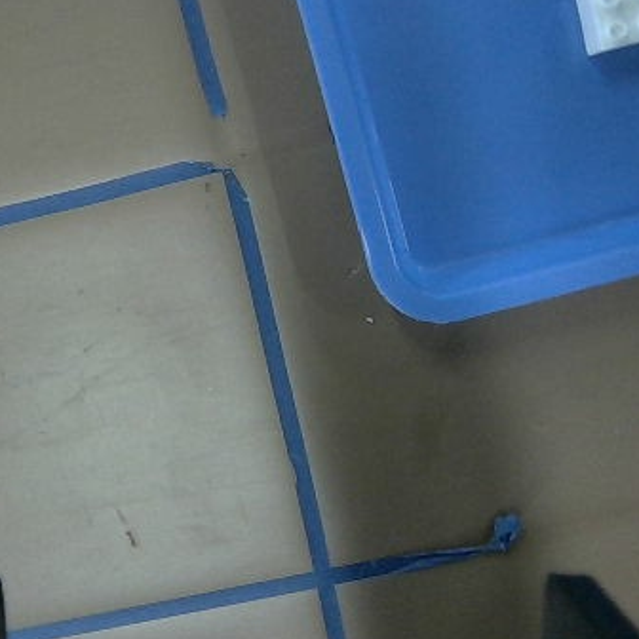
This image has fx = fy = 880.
Q: Distance the end effector must still advance to draw even with the block @ <620, 8> in centimetres? No need to be exact.
A: The block @ <620, 8> is 30 cm ahead.
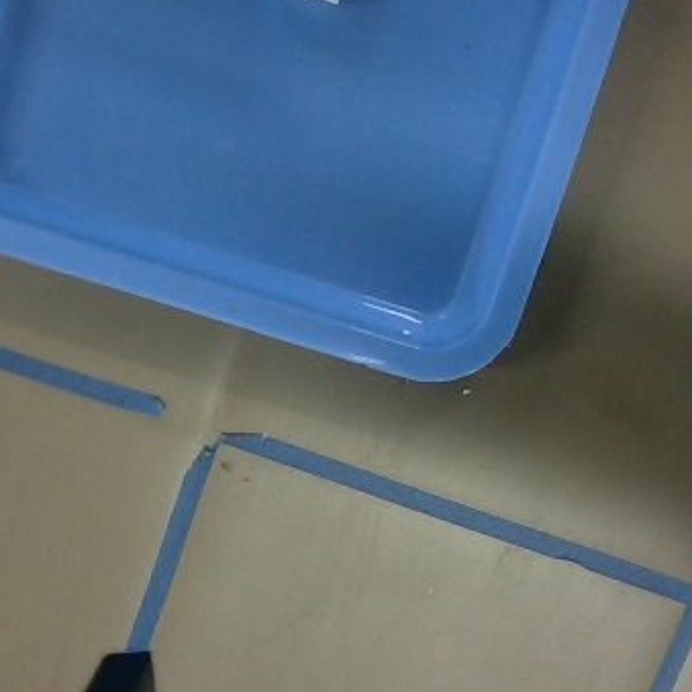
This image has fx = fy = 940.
Q: Distance the end effector must still advance to draw even with the blue tray @ <145, 119> in centimetres? No need to be exact.
A: The blue tray @ <145, 119> is 26 cm ahead.
